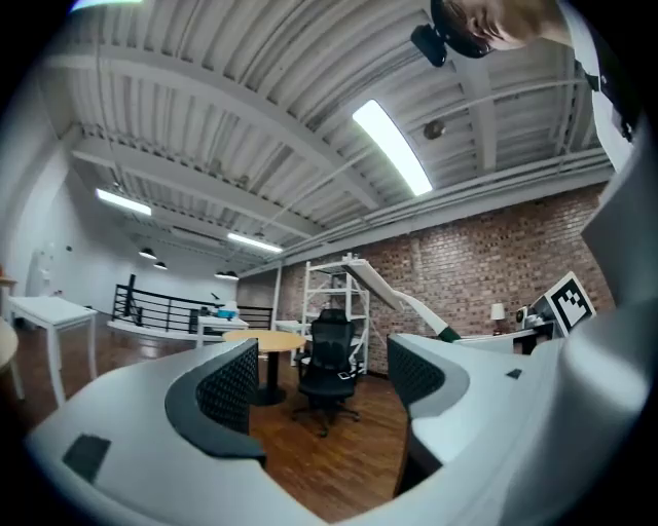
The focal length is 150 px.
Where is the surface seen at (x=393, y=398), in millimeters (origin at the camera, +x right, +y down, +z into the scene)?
(867, 1774, 1525)

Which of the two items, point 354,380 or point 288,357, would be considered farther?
point 288,357

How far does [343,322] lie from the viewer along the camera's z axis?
1730mm

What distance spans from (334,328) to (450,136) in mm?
2649

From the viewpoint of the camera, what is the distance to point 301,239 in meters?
4.011

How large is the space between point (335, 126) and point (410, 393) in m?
2.007

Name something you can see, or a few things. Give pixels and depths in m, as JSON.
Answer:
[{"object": "office chair", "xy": [331, 354], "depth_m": 1.545}]

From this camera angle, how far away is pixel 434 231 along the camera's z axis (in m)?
2.089

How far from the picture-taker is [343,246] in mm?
3307

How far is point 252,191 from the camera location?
2362mm

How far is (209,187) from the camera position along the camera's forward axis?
1883mm

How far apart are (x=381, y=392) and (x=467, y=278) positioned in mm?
1913

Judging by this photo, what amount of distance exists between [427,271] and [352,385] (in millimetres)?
1800

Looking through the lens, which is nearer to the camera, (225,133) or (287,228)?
(225,133)

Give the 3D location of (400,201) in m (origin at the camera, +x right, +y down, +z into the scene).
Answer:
(1.340, -1.054, 2.551)

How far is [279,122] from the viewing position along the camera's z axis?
3.756ft

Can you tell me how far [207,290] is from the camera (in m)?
4.030

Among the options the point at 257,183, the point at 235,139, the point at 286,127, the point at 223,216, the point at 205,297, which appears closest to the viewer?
the point at 286,127
